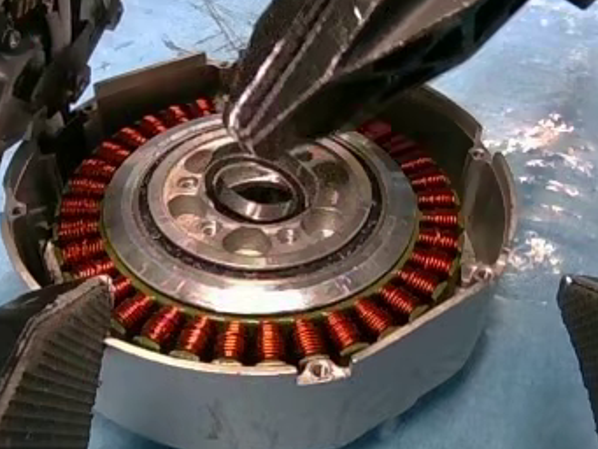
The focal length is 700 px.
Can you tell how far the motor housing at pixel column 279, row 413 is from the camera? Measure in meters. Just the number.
0.10
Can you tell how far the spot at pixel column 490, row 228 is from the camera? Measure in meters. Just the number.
0.13
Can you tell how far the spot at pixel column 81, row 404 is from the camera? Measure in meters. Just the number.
0.09
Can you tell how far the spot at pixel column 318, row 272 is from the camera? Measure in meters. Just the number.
0.12
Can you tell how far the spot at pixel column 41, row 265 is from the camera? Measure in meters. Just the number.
0.12
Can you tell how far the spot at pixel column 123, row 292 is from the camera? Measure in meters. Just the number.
0.11
